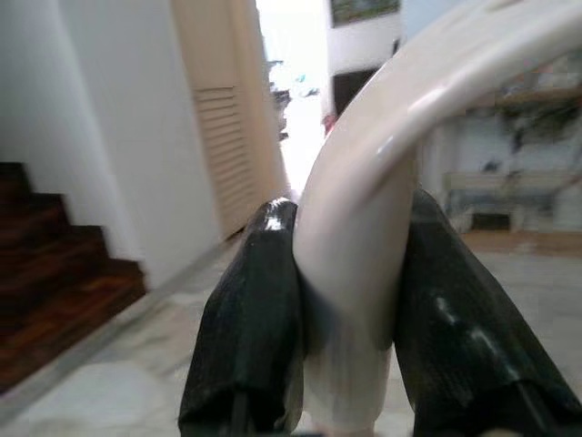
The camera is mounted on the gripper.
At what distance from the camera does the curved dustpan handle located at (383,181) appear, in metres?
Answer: 0.055 metres
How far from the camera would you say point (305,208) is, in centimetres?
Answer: 6.2 centimetres
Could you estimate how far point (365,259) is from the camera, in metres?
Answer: 0.060 metres
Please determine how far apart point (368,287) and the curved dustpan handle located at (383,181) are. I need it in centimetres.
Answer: 2.0 centimetres
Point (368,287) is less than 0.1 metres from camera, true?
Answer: yes
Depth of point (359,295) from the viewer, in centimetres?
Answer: 6.4 centimetres
